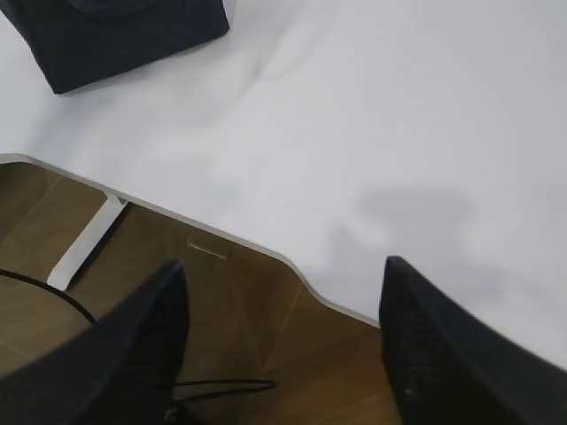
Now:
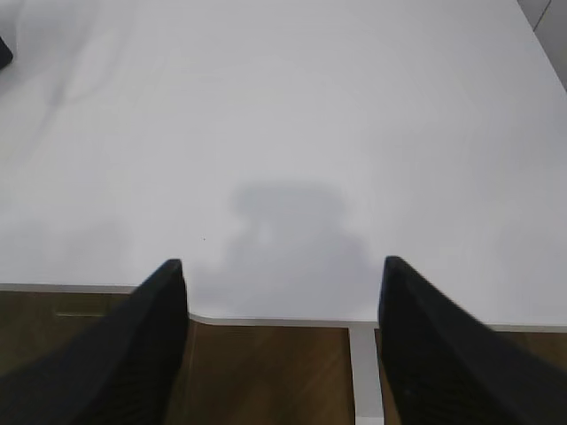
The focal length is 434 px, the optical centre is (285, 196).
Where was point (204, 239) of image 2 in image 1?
[340, 229]
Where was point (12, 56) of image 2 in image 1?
[229, 28]
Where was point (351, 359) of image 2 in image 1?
hidden
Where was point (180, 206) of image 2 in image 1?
[328, 194]
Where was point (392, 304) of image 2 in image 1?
on the gripper
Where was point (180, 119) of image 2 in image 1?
[349, 116]
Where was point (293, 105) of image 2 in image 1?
[460, 130]
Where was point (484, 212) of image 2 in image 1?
out of view
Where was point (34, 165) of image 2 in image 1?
[224, 125]
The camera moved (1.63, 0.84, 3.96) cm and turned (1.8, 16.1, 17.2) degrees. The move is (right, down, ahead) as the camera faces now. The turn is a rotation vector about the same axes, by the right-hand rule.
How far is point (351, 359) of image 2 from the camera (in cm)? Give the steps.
Same point in image 1: hidden, so can't triangulate
Estimated depth ≈ 101.2 cm
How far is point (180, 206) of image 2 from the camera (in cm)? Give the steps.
Same point in image 1: (328, 194)
Lens distortion: small
Without the rotation = (328, 194) rotated by (-1.8, -16.1, -17.2) degrees = (206, 213)
Parallax in x = 206 - 180 = 26 px
Pixels from centre = 206 - 285 = -79 px
Depth = (focal length · move right - pixels from centre · move ahead) / parallax = (434 · 1.63 - (-79) · 3.96) / 26 = (707.42 - (-312.84)) / 26 = 1020.26 / 26 = 39.2 cm
